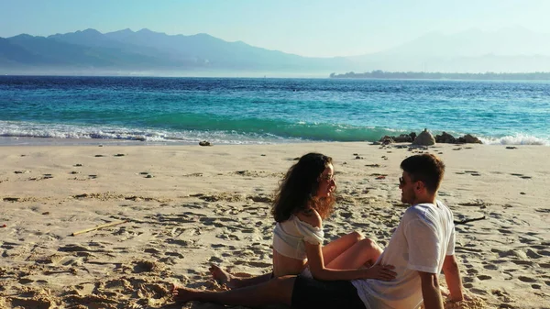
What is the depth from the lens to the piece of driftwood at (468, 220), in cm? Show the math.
Edges: (454, 223), (486, 217)
True size across the view ≈ 34.7 cm
Size in pixels = sqrt((486 - 454)^2 + (223 - 217)^2) = 33 px
Focal length ≈ 540 px
Depth = focal length * true size / size in pixels = 540 * 34.7 / 33 = 567.8 cm
